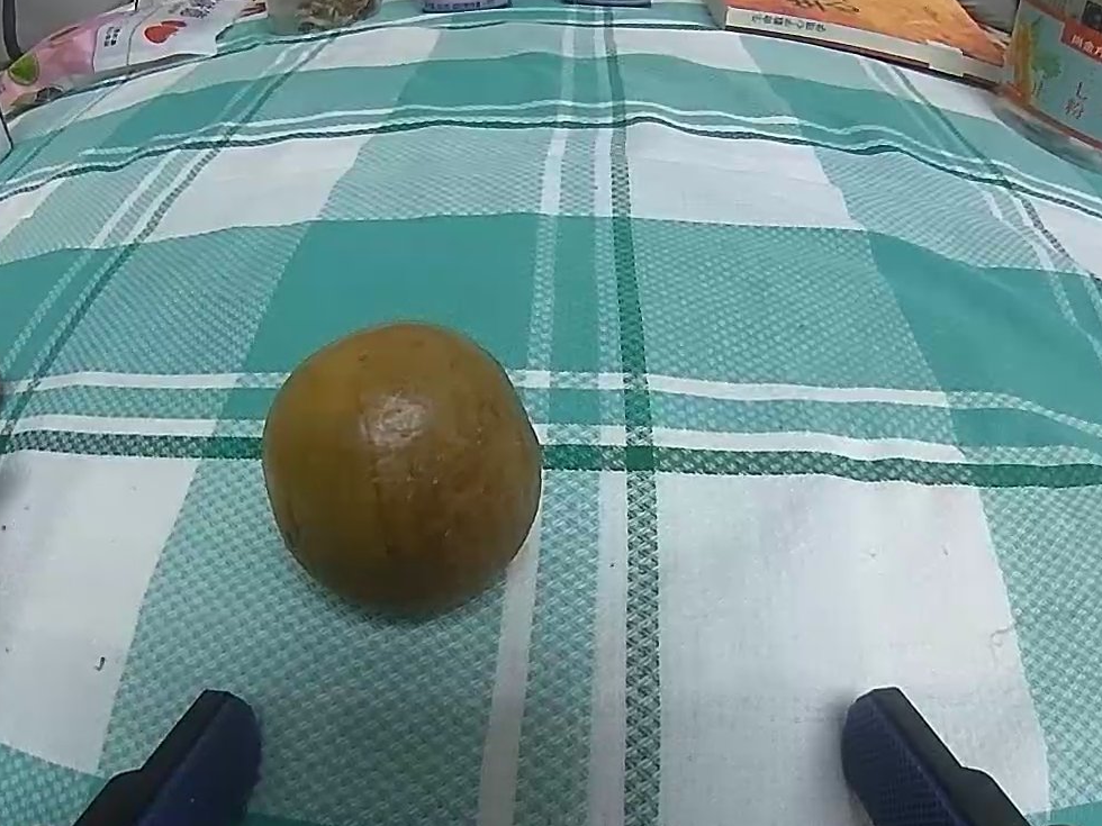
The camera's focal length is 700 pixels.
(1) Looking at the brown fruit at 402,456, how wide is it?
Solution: Something like 44 millimetres.
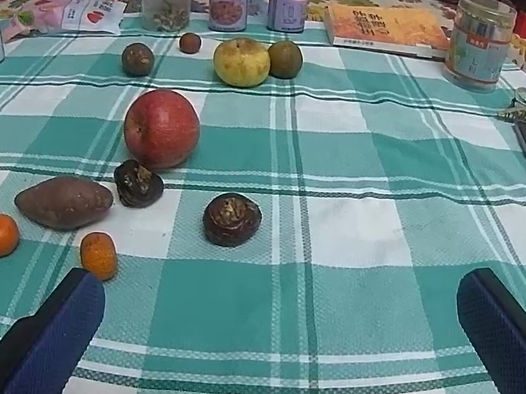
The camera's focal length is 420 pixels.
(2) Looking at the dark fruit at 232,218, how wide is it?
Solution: Something like 42 millimetres.
